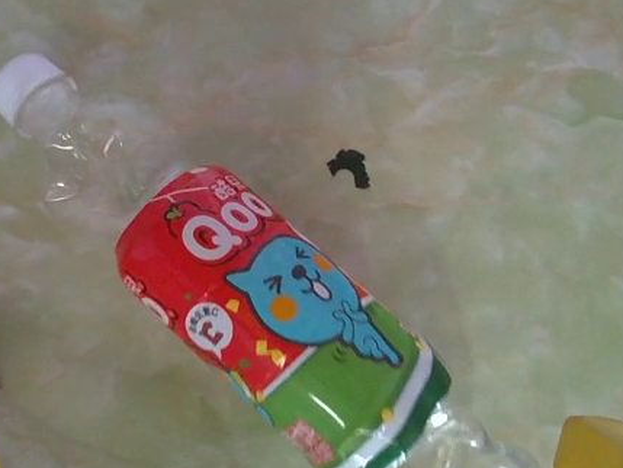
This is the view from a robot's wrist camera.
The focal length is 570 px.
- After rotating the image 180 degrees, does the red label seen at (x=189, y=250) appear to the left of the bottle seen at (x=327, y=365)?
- no
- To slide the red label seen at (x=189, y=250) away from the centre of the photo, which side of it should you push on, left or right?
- right
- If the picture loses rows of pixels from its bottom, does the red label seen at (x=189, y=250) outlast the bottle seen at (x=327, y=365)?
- yes
